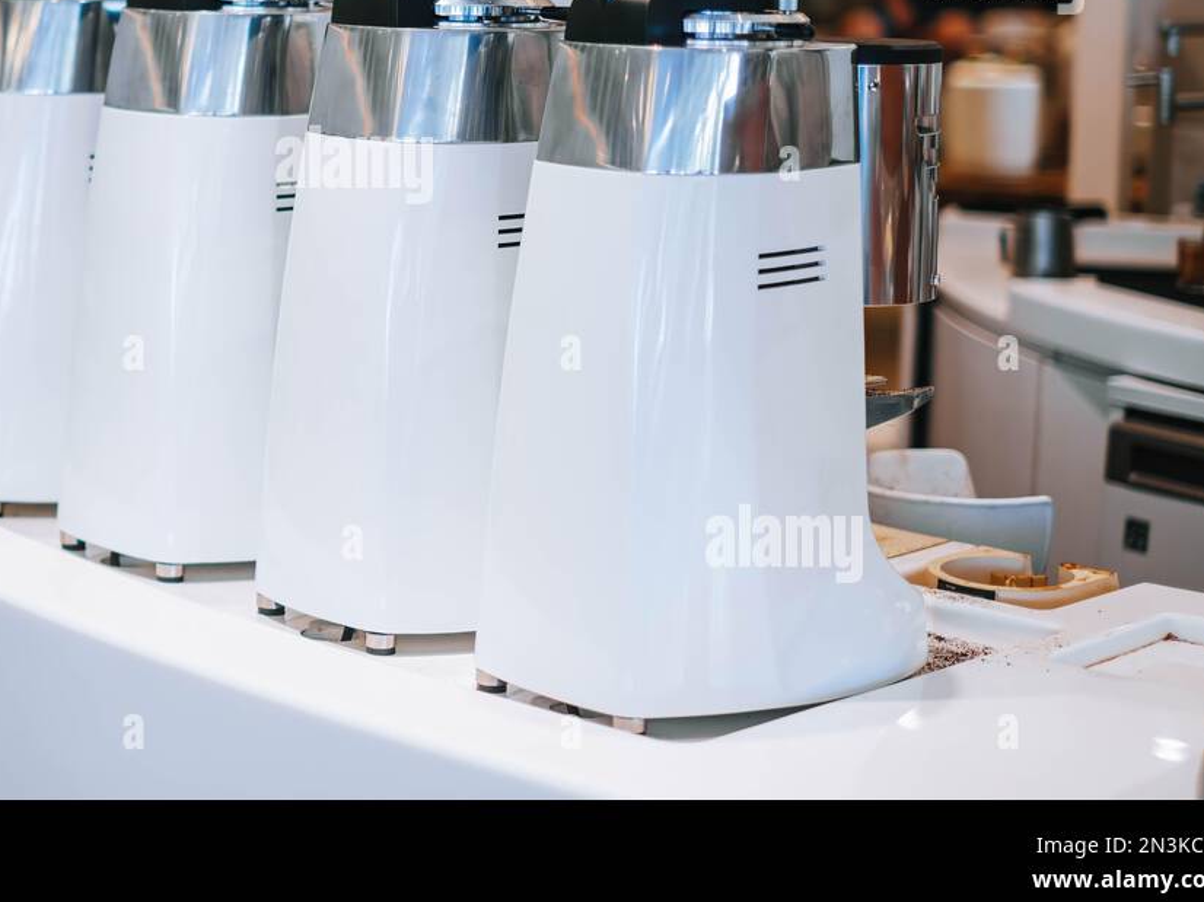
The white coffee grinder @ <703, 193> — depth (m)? Around 1.72m.
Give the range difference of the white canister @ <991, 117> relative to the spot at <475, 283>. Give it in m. Around 2.89m.
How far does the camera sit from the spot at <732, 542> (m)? Around 1.74m.
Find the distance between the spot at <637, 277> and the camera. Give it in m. Around 1.72m.
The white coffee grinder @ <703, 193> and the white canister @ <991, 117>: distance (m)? Around 3.15m.
